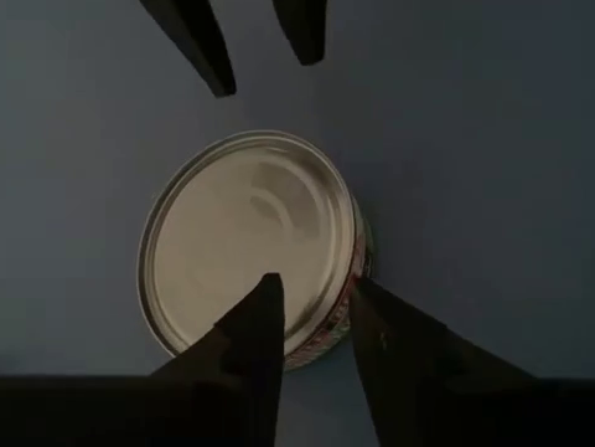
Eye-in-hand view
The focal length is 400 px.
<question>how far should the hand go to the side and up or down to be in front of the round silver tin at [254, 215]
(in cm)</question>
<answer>Left by 2.1 centimeters, up by 1.2 centimeters.</answer>
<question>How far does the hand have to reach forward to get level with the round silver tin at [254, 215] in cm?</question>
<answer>3.5 centimeters.</answer>
